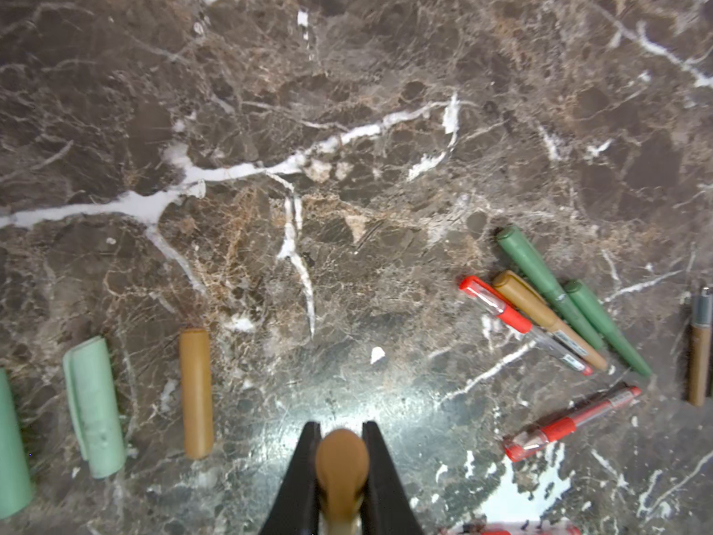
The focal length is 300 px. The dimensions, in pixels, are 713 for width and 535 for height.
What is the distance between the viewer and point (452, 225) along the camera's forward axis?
0.638 feet

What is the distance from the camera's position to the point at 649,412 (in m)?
0.304

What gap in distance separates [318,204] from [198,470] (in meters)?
0.146

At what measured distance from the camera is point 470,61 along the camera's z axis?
0.186 m

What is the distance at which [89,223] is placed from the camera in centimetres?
12.4

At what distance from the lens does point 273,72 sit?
145 mm

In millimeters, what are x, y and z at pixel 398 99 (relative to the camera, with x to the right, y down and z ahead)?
(23, -89, 171)

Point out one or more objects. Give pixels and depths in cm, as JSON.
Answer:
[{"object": "likely slick tan cap", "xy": [342, 462], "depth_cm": 7.0}]

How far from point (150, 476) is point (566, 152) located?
1.047ft

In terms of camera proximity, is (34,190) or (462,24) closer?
(34,190)

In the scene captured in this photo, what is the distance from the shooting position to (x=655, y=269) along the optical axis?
0.919 feet

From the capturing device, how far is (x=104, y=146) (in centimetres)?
12.3

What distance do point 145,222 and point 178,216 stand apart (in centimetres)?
1.4

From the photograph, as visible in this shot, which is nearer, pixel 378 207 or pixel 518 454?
pixel 378 207

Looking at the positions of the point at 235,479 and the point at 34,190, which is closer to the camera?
the point at 34,190

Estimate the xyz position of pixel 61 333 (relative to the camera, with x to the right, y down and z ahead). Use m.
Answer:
(-0.130, 0.027, 0.125)

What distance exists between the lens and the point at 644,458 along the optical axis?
31.1 centimetres

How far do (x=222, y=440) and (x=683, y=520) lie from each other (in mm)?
513
